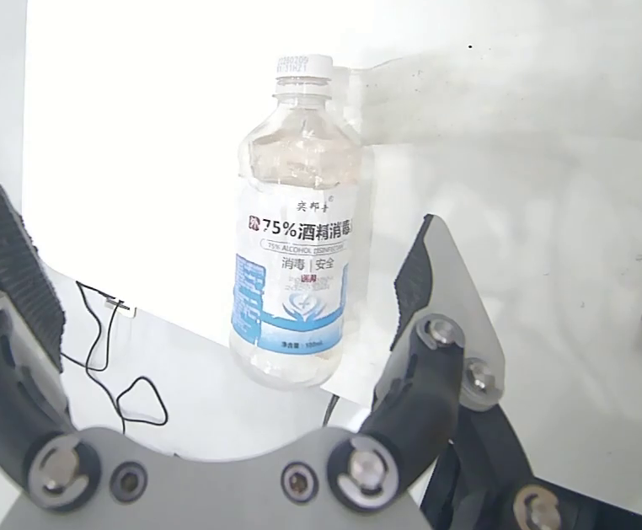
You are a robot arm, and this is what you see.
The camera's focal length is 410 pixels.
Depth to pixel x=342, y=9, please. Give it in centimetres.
roughly 21.7 cm

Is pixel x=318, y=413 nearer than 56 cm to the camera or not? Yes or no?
no

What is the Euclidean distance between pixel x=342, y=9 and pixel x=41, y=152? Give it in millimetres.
roughly 261 mm

